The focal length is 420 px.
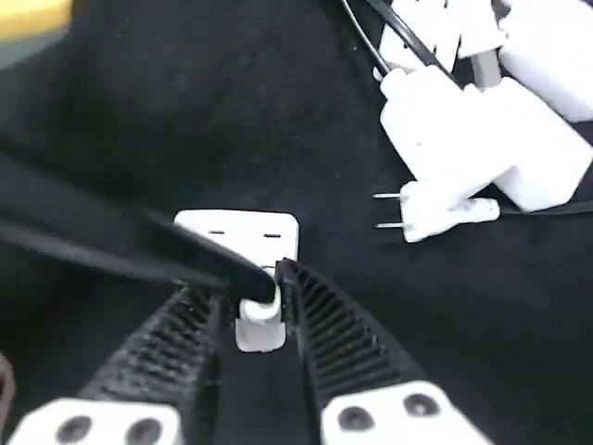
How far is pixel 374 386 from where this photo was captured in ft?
0.277

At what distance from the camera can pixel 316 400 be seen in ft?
0.270

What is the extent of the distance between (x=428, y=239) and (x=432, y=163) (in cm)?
3.3

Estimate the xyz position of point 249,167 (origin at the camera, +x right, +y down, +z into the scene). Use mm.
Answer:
(-19, -22, 187)

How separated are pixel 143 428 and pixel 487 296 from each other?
5.81 inches

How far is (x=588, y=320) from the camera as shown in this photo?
17.1 cm

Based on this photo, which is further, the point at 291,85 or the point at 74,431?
the point at 291,85

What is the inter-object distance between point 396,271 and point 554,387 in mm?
77

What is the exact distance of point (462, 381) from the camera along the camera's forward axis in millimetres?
171

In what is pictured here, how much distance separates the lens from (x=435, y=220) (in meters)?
0.174

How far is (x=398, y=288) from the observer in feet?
0.582

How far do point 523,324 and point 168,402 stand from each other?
15.0 cm

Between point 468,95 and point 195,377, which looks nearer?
point 195,377

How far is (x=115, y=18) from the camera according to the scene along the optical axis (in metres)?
0.200

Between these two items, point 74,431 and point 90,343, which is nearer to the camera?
point 74,431

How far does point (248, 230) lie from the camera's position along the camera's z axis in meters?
0.156

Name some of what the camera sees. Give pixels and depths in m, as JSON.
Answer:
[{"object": "white socket block", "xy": [237, 230], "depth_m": 0.156}, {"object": "small white plug", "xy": [259, 327], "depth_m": 0.127}]

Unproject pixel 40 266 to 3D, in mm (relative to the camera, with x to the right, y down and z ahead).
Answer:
(-111, 22, 187)
